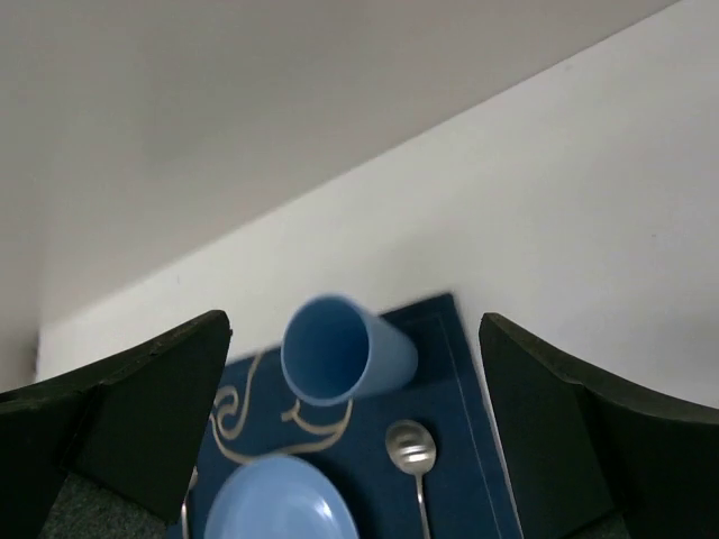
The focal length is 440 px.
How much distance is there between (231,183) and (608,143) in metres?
0.410

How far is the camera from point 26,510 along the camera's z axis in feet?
0.218

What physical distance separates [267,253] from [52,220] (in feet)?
0.840

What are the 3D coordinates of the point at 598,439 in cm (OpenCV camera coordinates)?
(3.8, 2.9, 7.2)

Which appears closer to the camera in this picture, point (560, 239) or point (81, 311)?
point (560, 239)

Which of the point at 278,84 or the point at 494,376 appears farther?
the point at 278,84

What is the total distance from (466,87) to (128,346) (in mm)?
604

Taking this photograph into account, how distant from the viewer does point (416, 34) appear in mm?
393

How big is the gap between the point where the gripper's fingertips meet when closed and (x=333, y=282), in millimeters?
375

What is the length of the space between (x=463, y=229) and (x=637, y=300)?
0.565ft

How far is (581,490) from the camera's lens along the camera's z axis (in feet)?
0.256

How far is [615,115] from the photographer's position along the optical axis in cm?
42.1

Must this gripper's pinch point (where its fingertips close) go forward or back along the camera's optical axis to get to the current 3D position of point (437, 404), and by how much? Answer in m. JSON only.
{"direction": "forward", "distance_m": 0.275}

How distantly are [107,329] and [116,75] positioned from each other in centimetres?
48.2

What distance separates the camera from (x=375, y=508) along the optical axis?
1.398ft

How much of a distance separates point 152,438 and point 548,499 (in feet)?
0.290

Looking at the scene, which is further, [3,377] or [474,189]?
[3,377]

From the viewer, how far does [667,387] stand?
34.4 centimetres

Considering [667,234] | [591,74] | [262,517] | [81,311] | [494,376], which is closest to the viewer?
[494,376]

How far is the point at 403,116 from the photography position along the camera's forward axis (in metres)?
0.489

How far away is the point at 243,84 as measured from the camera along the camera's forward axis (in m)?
0.403

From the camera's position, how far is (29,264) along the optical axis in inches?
23.52

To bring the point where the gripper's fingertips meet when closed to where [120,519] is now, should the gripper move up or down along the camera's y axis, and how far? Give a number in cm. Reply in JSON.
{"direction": "down", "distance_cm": 3.2}

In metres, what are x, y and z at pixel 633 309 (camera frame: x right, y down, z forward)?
(0.223, 0.036, 0.370)

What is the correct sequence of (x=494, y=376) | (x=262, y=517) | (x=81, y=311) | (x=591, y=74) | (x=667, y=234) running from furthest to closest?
(x=81, y=311)
(x=262, y=517)
(x=591, y=74)
(x=667, y=234)
(x=494, y=376)

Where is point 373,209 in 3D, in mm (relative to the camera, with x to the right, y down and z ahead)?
(5, -67, 524)

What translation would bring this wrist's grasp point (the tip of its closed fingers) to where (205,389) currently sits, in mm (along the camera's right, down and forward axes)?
(-43, 17, -19)
